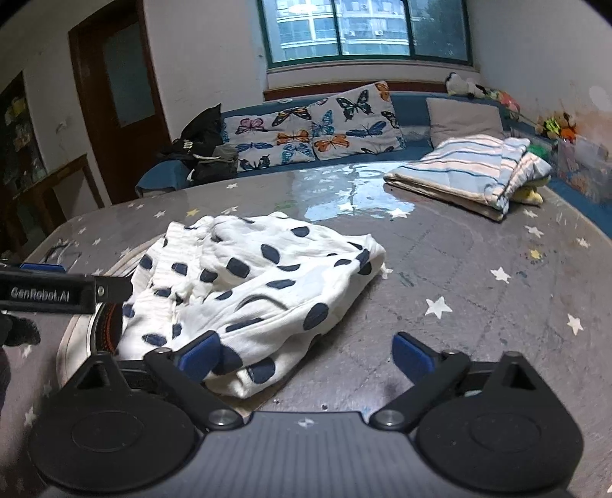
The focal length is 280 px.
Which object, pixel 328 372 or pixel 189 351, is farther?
pixel 328 372

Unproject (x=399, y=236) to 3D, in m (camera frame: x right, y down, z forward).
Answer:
(0.103, -0.032, 0.304)

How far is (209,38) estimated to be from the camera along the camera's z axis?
4.844ft

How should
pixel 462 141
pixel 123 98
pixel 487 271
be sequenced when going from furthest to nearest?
pixel 123 98, pixel 462 141, pixel 487 271

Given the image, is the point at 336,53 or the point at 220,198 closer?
the point at 220,198

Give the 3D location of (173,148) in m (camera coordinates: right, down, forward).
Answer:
(-0.793, -0.692, 1.450)

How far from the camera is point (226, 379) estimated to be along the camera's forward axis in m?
0.159

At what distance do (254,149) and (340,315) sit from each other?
1.642m

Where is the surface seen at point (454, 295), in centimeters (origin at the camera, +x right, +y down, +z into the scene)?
(12.8, 2.6, 22.3)

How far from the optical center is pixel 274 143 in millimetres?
1638

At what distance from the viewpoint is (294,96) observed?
1907mm

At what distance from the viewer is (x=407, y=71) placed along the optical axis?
6.451 feet

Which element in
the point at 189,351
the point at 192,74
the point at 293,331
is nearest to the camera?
the point at 189,351

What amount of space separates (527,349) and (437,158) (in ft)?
1.126

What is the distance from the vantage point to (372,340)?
20.1cm

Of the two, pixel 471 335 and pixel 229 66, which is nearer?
pixel 471 335

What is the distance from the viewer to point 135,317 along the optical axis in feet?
0.627

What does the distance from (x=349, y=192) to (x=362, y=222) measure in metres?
0.094

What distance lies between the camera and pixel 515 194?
33.0 centimetres

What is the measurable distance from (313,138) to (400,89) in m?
0.893

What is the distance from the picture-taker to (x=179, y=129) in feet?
6.156

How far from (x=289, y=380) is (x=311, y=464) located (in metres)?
0.148

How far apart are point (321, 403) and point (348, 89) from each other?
2.263 m
